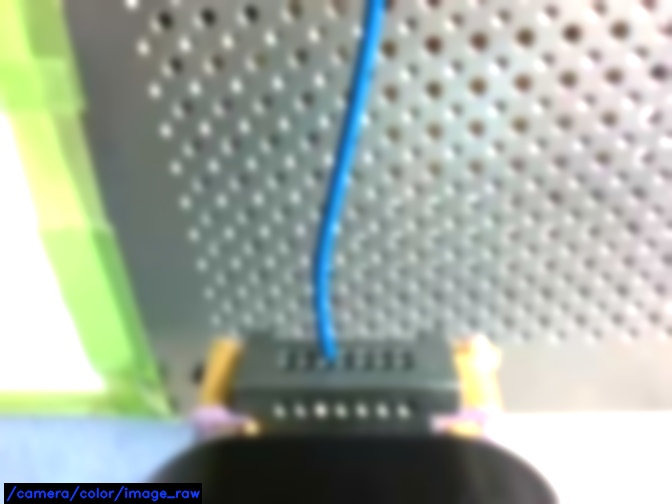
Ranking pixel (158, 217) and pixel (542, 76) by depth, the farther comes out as pixel (158, 217).
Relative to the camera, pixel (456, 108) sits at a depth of 303 mm.
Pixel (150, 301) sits 375 mm from the camera.
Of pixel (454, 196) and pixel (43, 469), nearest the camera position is pixel (454, 196).
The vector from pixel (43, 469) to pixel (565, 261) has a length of 403 mm.
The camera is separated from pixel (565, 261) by 339 mm.
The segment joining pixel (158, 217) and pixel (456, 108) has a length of 166 mm.
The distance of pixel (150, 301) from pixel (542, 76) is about 246 mm.
